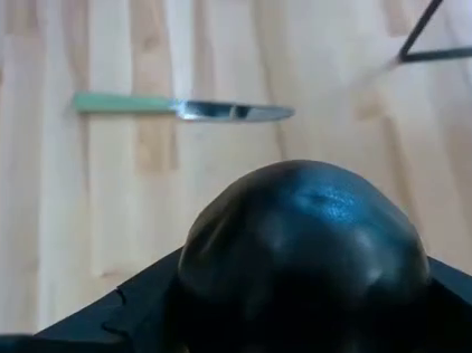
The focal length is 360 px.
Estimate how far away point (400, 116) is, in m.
0.374
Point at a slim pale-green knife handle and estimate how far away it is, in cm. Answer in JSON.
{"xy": [92, 102], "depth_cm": 36.2}
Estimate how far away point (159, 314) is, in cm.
7.0
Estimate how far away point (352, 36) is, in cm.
39.8
